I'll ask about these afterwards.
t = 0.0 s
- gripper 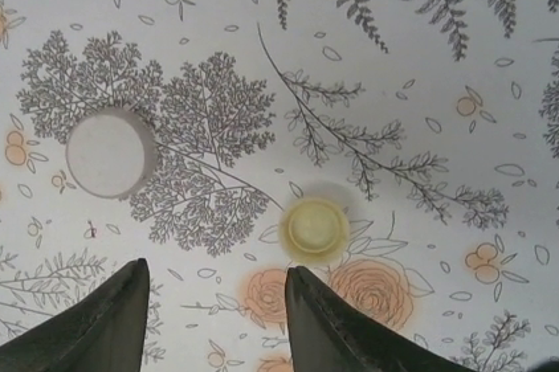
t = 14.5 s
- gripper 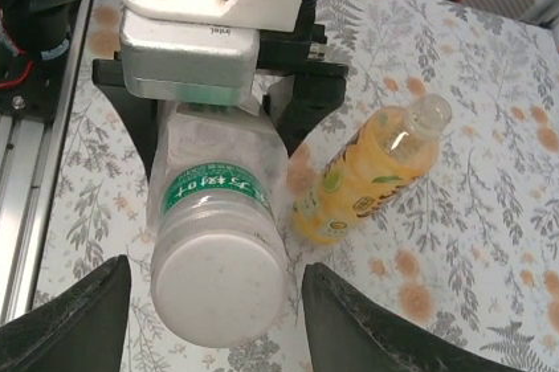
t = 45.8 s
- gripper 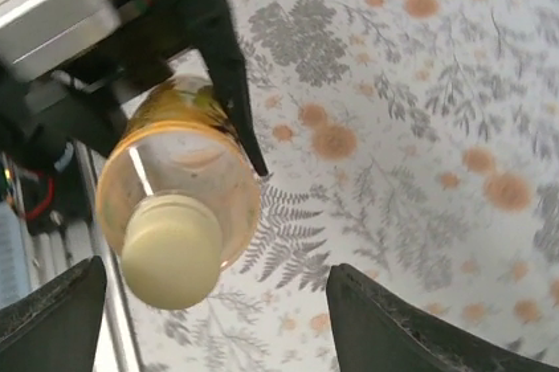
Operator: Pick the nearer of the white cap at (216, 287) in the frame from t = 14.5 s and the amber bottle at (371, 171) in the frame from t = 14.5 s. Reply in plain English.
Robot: It looks like the white cap is nearer.
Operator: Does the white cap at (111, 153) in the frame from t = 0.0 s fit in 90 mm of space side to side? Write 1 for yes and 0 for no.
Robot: 1
